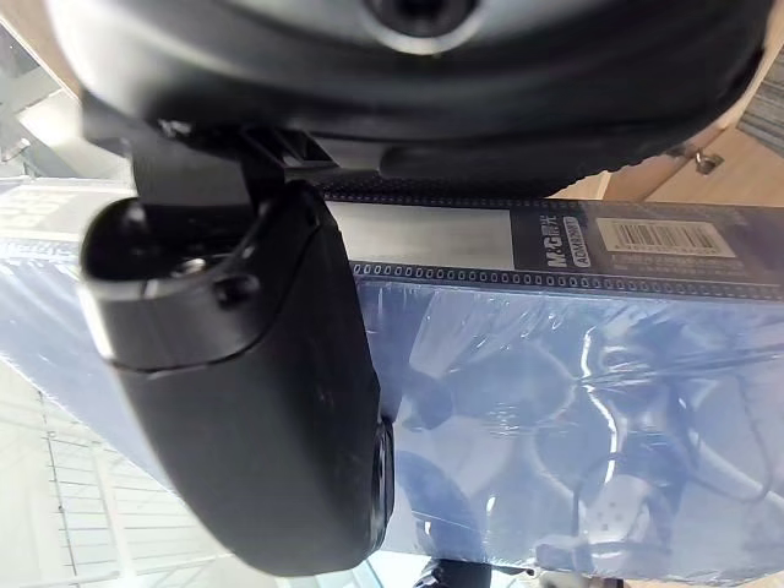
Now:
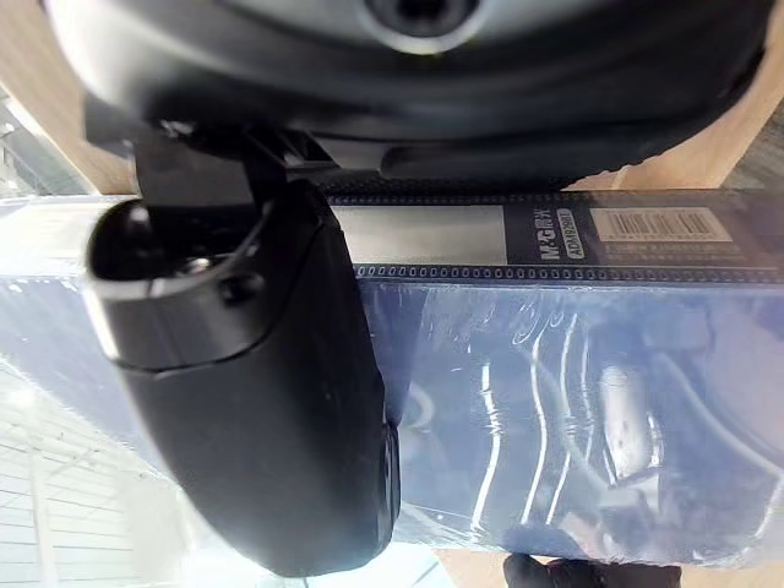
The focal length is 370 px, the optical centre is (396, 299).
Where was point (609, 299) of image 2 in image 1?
moved
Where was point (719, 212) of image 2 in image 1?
moved
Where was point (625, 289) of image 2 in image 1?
moved
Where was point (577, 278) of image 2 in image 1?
moved
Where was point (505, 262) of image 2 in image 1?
moved
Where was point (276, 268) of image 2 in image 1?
on the gripper
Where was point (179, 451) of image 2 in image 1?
on the gripper
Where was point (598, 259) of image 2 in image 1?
moved
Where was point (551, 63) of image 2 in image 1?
on the gripper
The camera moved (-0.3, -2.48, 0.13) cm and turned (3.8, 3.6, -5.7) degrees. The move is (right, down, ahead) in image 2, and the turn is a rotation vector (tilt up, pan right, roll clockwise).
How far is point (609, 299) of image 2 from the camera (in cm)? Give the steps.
Same point in image 1: it moved, so can't triangulate
Depth by eye ≈ 8.2 cm
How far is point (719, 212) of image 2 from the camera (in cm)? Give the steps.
Same point in image 1: it moved, so can't triangulate
Depth by eye ≈ 9.5 cm
